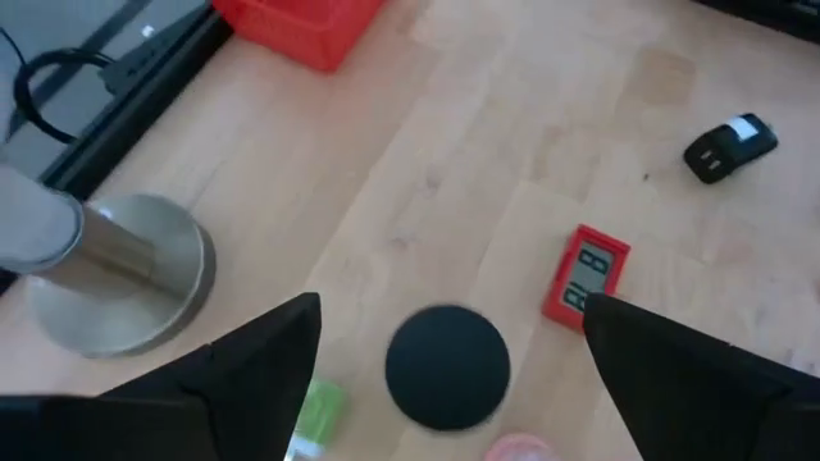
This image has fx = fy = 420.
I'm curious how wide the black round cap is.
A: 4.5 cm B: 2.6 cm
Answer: A: 4.5 cm
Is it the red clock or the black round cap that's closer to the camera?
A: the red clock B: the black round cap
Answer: B: the black round cap
